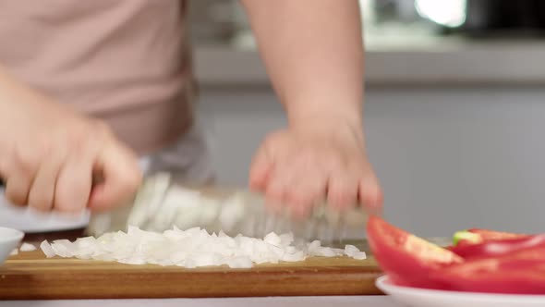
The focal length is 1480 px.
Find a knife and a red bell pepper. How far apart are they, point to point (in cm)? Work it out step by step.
Knife: at (222, 214), depth ≈ 115.5 cm
Red bell pepper: at (406, 254), depth ≈ 87.3 cm
Difference across the image ≈ 12.0 cm
Depth difference = 115.5 - 87.3 = 28.2 cm
Straight-line distance = √(difference across the image² + depth difference²) = √(12.0² + 28.2²) = 30.6 cm
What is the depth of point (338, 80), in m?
1.243
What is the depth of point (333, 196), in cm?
110.8
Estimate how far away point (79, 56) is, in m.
1.383
